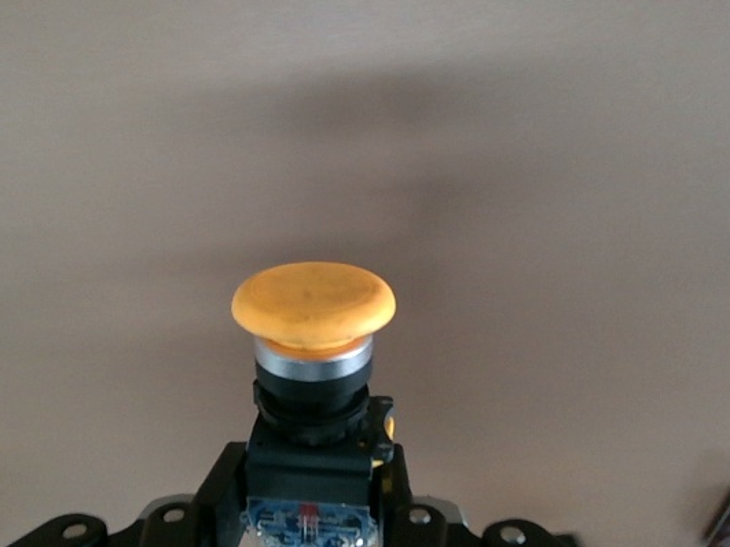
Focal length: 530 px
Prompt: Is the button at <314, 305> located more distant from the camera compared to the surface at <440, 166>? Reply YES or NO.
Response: NO

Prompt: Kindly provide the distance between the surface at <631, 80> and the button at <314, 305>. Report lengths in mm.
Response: 248 mm

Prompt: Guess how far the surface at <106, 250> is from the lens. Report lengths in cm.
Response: 32.3 cm

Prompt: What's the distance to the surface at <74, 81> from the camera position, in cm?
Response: 28.7 cm

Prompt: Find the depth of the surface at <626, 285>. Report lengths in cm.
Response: 32.9 cm

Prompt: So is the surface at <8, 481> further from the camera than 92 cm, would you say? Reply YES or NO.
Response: NO

